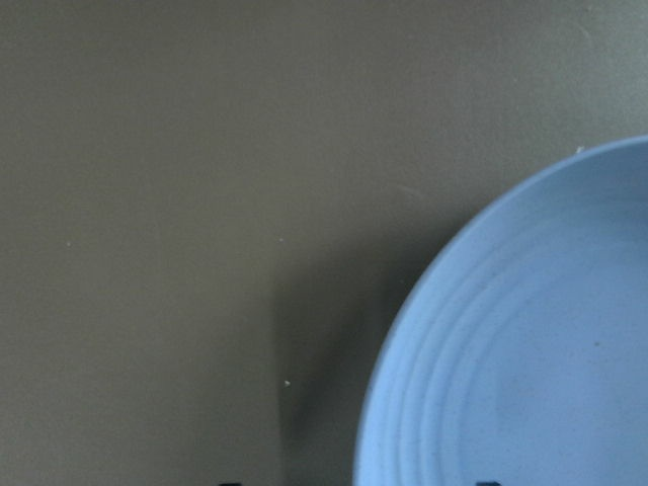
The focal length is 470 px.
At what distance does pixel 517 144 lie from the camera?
0.17 m

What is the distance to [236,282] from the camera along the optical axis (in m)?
0.16

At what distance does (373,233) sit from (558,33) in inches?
4.01

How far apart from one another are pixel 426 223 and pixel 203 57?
9.7cm

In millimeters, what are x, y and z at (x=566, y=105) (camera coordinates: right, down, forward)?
(91, -52, 176)

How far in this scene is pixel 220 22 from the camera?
160 millimetres

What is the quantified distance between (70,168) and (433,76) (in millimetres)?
129

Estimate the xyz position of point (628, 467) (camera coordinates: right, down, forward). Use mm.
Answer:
(118, 86, 181)

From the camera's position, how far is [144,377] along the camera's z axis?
16.2 centimetres

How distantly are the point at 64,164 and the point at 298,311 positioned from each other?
9.2 centimetres

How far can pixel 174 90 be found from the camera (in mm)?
159

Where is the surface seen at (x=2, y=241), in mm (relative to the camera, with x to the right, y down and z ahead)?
(-106, -1, 154)

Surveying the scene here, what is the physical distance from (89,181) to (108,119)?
0.02 meters

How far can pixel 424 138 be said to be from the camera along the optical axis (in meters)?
0.17

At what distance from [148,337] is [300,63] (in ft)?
0.35

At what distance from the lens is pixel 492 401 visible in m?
0.17

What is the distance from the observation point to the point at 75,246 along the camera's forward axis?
157 millimetres

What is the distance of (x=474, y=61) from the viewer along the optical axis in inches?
6.73
